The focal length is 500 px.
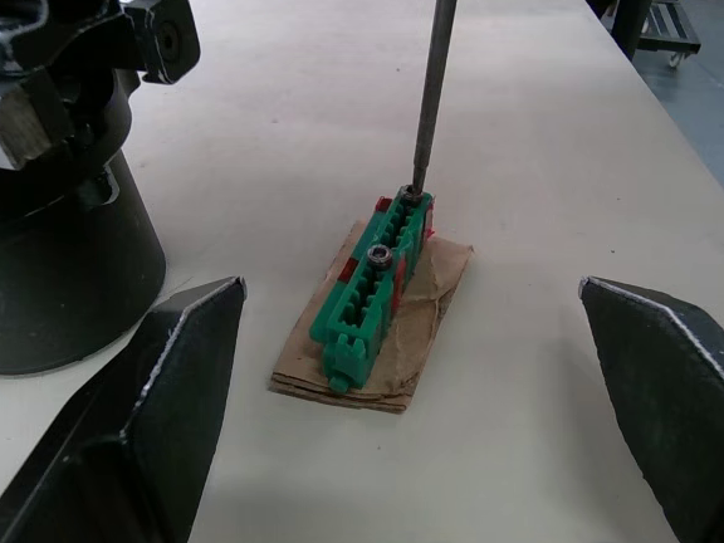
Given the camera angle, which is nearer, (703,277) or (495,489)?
(495,489)

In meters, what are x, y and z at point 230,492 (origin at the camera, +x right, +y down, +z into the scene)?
(-0.022, 0.036, 0.083)

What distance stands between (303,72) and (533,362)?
14.4cm

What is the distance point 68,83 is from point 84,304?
0.137 feet

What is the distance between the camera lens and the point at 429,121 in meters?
0.094

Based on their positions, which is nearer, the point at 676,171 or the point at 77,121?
the point at 77,121

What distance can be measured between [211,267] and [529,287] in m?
0.075

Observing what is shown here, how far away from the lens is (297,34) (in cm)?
21.8

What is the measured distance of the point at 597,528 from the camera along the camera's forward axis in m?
0.078

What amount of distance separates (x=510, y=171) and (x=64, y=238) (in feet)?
0.377

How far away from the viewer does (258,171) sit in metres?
0.147

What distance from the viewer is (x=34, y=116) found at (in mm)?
60

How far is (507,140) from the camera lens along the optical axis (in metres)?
0.157

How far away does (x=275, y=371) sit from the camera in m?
0.096

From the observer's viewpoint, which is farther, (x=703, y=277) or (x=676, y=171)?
(x=676, y=171)

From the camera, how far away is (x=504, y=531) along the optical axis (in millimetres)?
78

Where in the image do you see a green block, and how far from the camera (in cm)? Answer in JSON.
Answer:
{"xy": [370, 292], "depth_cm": 9.9}

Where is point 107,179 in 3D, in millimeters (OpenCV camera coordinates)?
(-43, -16, 85)
